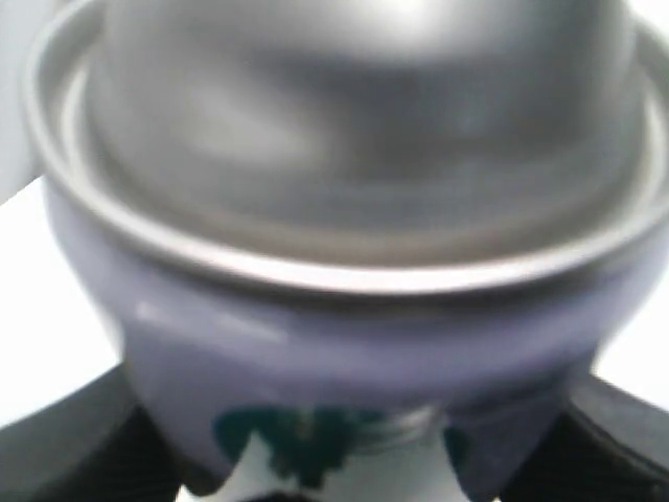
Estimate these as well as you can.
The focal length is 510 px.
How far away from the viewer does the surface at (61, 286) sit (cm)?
49
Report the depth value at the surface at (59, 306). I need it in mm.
484
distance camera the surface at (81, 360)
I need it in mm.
447
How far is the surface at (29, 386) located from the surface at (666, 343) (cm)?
49
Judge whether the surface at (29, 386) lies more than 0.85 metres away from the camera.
no
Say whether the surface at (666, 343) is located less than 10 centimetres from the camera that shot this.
no
